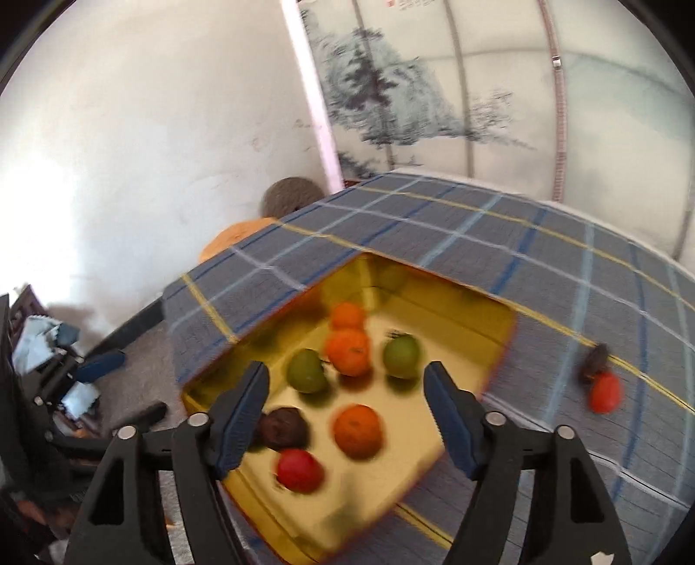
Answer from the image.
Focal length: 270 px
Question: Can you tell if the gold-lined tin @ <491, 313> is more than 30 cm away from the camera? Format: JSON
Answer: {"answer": false}

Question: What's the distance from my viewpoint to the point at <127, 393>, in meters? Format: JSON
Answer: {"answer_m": 1.065}

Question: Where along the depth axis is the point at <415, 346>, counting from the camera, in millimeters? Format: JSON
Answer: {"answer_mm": 202}

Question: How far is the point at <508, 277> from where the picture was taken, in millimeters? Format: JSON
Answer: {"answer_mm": 282}

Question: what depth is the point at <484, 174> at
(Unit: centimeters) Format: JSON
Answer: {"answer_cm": 94.9}

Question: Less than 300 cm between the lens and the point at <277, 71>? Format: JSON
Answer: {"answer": true}

